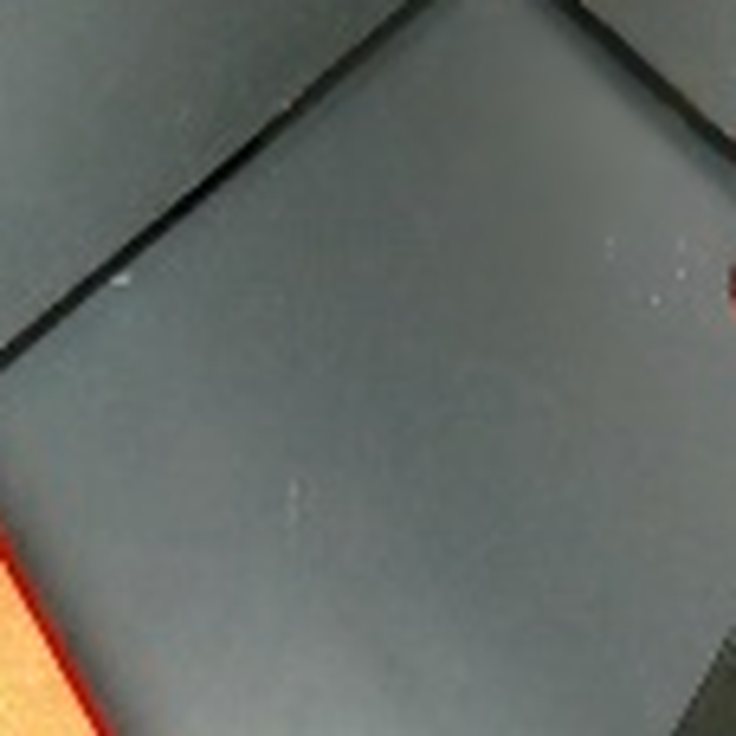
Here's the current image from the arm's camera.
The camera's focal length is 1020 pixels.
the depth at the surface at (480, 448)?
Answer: 315 millimeters
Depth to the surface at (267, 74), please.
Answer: 362 millimeters
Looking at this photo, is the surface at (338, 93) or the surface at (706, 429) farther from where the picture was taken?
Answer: The surface at (338, 93)
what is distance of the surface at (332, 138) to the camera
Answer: 368 millimeters
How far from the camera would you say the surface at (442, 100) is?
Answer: 372 millimeters
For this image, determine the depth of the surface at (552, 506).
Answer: 305 millimeters
